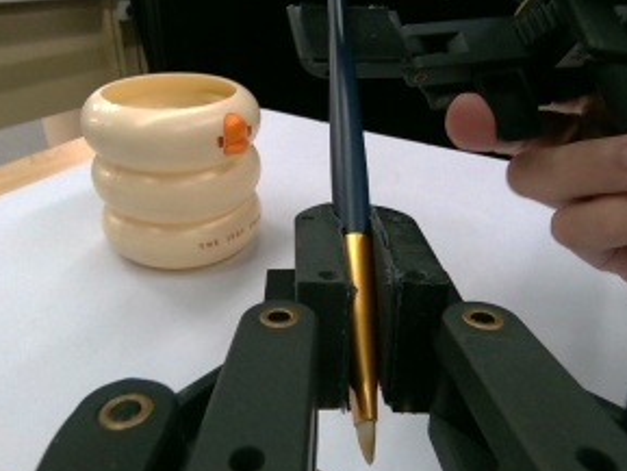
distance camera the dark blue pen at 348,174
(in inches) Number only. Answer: 4.4
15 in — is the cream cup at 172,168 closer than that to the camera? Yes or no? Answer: Yes.
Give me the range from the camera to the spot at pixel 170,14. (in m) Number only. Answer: 1.324
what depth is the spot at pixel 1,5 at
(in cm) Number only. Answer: 133.3
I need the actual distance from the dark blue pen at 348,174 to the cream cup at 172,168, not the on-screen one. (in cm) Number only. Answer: 16.3
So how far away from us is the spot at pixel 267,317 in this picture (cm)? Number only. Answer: 7.6
